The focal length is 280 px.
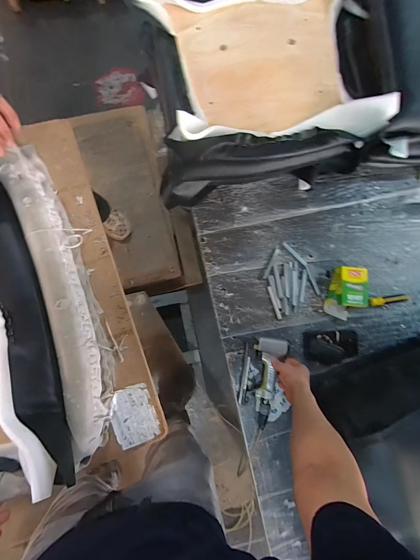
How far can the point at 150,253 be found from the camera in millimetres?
1378

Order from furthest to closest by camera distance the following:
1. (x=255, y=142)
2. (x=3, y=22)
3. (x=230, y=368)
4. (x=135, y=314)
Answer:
(x=3, y=22) > (x=135, y=314) > (x=230, y=368) > (x=255, y=142)

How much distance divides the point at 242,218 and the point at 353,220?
0.348 metres

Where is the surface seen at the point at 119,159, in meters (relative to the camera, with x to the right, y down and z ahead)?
(-0.448, -0.599, 1.407)

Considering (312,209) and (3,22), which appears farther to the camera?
(3,22)

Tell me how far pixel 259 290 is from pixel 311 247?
20.9 centimetres

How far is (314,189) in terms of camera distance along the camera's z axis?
0.867 m

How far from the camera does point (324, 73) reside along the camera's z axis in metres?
0.665

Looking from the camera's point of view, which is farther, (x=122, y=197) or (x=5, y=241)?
(x=122, y=197)

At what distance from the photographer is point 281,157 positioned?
0.699 meters

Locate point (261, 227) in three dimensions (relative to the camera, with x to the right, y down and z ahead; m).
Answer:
(0.156, -0.161, 0.868)

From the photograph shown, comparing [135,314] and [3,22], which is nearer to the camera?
[135,314]

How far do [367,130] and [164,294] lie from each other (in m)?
1.076

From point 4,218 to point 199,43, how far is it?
0.589m

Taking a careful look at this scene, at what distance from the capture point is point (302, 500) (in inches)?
15.31

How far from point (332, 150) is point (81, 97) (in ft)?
5.710

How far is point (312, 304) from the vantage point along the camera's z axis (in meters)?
0.853

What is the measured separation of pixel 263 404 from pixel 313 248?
0.482m

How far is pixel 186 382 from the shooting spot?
121.7cm

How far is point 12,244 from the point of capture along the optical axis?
460mm

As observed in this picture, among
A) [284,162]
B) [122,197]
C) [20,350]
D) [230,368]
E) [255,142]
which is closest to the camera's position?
[20,350]

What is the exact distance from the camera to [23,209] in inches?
17.91

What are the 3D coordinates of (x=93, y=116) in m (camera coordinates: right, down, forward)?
(-0.576, -0.807, 1.404)
